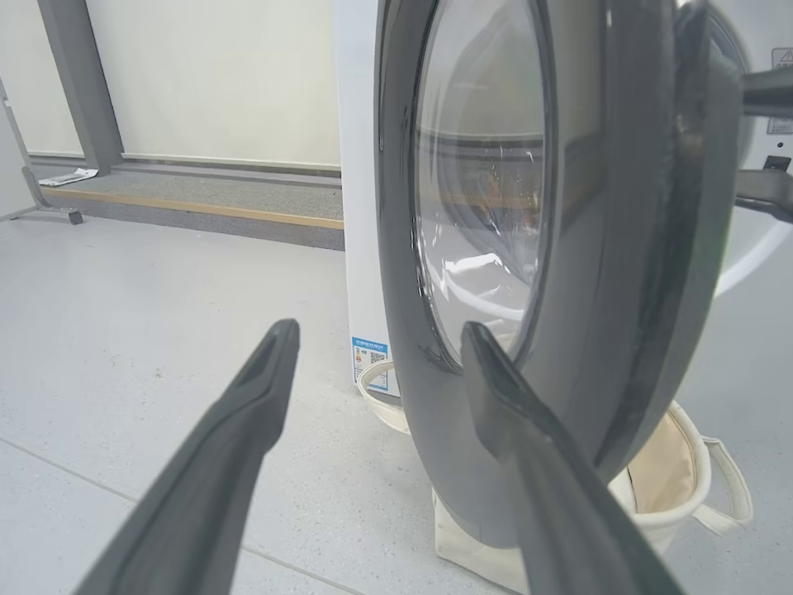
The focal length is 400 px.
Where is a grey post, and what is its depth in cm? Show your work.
Location: (80, 83)
Edges: (63, 90), (104, 79)
Span in pixels = √((104 − 63)² + (90 − 79)²) = 42 px
True span ≈ 18.1 cm
Depth = focal length × true span / span in pixels = 400 × 18.1 / 42 = 172.4 cm
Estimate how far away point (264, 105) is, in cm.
167.0
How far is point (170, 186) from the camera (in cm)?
182.6
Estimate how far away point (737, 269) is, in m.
0.460
